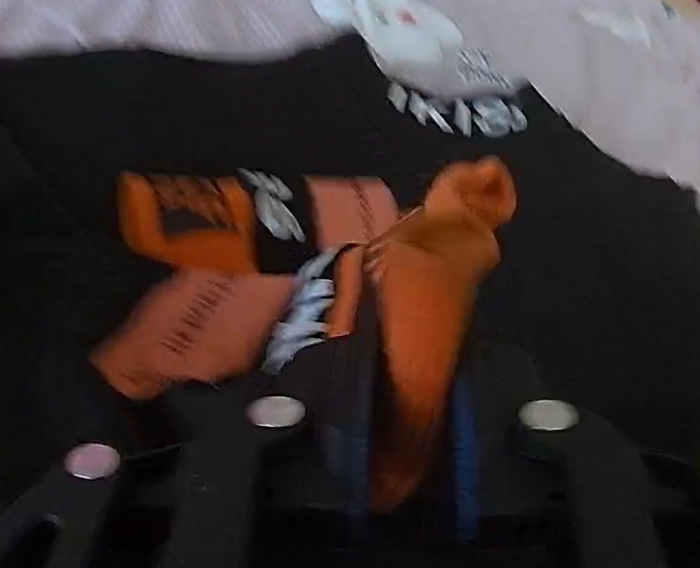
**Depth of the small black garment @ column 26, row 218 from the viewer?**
About 19.0 cm from the camera.

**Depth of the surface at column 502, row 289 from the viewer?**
About 27.2 cm from the camera.

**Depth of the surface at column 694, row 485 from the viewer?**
About 6.8 cm from the camera.

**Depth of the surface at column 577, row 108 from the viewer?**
About 41.5 cm from the camera.

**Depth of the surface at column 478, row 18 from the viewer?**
About 44.3 cm from the camera.

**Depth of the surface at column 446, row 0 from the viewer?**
About 43.8 cm from the camera.

